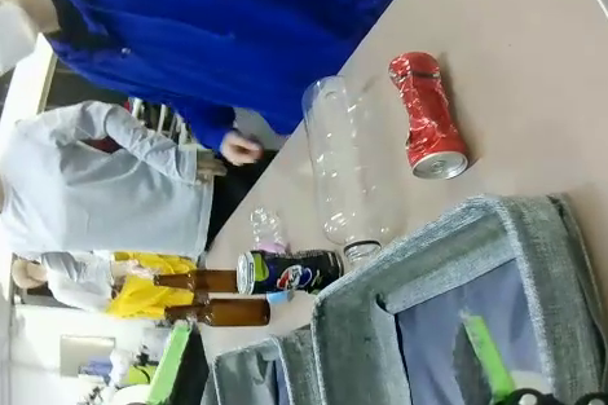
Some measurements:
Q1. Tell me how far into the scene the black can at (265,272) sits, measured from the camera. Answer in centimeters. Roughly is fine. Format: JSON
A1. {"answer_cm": 57}

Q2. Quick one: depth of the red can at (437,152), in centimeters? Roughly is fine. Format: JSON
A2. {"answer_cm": 39}

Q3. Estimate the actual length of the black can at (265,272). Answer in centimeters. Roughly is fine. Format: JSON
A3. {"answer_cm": 14}

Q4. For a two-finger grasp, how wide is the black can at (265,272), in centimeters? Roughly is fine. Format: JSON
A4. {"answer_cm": 5}

